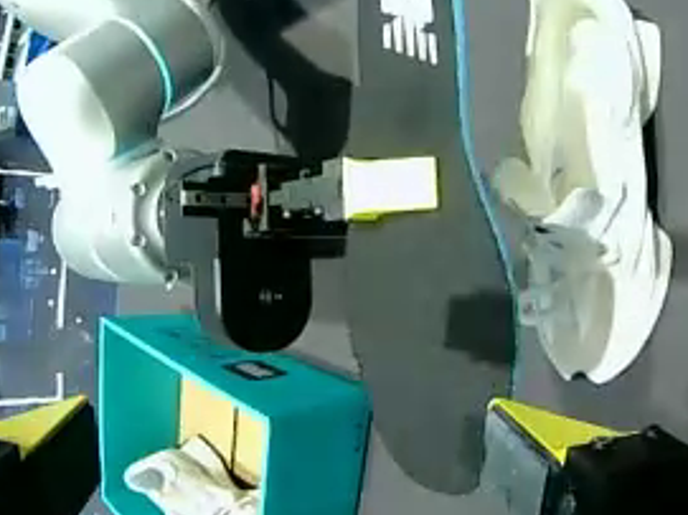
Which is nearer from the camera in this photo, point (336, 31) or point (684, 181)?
point (684, 181)

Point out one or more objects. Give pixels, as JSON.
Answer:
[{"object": "shoe", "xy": [587, 171]}]

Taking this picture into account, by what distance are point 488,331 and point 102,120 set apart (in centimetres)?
30.8

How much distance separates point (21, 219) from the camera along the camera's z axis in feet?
13.792

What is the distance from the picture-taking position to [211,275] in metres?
0.281

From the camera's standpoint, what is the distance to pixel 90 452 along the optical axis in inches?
3.97

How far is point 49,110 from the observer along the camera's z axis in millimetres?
346

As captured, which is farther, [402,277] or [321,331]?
[321,331]

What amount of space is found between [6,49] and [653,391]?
2.445 metres

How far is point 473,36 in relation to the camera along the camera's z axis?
463 millimetres

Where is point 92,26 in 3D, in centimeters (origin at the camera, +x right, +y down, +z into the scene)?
(-20.3, -18.5, 37.3)

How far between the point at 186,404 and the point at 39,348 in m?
3.987

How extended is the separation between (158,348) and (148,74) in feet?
1.069

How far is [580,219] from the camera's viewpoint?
26.7 centimetres

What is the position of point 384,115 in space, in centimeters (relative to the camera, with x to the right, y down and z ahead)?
(1.9, -6.5, 24.2)

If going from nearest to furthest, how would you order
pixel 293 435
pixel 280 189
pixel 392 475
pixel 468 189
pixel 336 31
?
pixel 468 189 → pixel 280 189 → pixel 293 435 → pixel 392 475 → pixel 336 31

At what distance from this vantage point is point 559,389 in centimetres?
41.0

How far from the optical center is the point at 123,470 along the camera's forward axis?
720 millimetres
